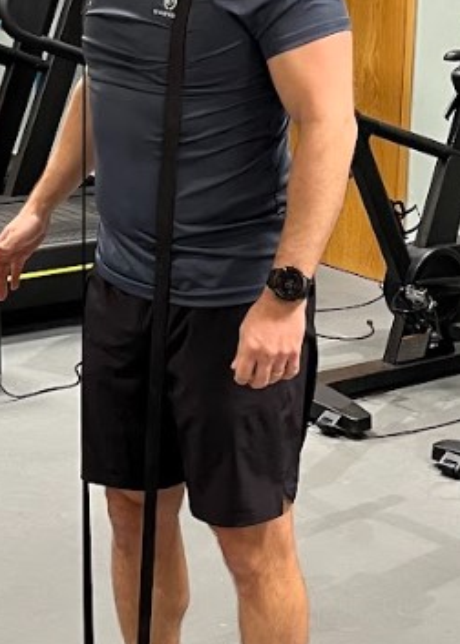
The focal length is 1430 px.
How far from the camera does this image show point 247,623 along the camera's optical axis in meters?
2.37

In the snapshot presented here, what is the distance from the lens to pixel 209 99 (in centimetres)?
213

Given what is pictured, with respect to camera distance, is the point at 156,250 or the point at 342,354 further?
the point at 342,354

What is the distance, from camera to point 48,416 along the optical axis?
4.69m

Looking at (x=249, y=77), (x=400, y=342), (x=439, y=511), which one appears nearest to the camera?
(x=249, y=77)

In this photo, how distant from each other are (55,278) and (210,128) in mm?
3439

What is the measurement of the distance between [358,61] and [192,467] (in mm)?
4704

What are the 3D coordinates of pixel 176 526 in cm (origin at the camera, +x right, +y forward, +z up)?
(-9, 252, -35)

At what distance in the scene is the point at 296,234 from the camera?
208 cm

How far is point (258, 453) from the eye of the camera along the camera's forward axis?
7.36 ft

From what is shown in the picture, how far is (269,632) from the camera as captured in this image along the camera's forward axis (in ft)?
7.72

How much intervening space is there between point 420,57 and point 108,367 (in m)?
4.36

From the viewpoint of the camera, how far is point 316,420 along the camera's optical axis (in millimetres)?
4652

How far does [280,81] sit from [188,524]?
1.98 metres

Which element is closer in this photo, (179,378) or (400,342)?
(179,378)

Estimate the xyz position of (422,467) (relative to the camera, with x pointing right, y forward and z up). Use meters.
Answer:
(0.58, 4.35, -0.44)

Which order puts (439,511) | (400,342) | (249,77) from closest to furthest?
(249,77), (439,511), (400,342)

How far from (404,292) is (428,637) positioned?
1.82 m

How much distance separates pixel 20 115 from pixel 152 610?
162 inches

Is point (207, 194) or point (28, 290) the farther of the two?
point (28, 290)

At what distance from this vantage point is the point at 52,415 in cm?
471

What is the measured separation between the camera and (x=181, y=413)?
89.1 inches

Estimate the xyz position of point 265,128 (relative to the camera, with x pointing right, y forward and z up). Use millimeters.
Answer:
(54, 2175, 295)
